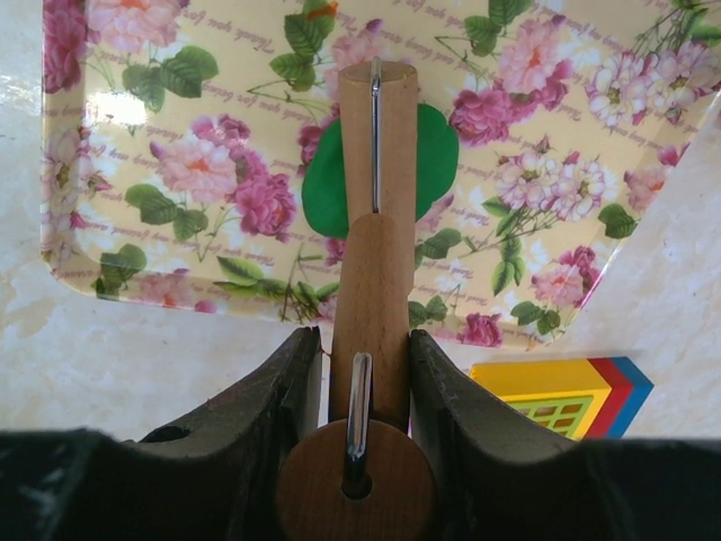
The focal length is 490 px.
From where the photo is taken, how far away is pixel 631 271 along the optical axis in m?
0.322

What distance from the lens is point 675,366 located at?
0.396m

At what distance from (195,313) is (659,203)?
28.3cm

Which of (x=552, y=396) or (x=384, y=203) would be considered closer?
(x=384, y=203)

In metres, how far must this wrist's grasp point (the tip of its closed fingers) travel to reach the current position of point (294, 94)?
0.118

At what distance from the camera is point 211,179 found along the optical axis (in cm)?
22.3

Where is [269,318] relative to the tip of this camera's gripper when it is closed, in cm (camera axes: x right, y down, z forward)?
(-4.8, 0.4, 11.2)

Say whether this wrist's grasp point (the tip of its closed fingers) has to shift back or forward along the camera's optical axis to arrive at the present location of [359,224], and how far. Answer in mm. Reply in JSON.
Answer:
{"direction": "forward", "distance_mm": 24}

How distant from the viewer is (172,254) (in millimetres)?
241

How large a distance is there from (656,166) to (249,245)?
229 millimetres

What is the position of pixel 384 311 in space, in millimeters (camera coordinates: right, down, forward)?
(7, 12, 137)

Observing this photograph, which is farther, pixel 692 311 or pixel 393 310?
pixel 692 311

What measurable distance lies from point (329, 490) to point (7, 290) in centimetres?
22.4

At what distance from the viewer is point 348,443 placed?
0.282 ft

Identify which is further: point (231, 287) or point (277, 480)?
point (231, 287)

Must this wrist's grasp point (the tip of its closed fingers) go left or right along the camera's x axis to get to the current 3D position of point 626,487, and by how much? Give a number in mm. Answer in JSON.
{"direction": "right", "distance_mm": 18}

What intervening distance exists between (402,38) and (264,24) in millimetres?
58

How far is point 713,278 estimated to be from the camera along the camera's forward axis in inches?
13.57

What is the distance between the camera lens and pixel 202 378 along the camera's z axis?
290 millimetres

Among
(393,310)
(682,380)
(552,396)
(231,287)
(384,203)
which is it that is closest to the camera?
(393,310)

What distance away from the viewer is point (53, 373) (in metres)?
0.266

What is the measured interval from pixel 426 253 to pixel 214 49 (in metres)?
0.145

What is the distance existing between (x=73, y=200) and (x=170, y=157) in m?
0.047

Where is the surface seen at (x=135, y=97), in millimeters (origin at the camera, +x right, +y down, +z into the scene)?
(-91, -70, 198)

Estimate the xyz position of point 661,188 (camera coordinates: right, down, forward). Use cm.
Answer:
(18.3, -5.0, 28.9)

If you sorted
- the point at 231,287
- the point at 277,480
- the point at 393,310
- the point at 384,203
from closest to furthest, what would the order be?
the point at 277,480 < the point at 393,310 < the point at 384,203 < the point at 231,287

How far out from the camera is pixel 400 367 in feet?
0.414
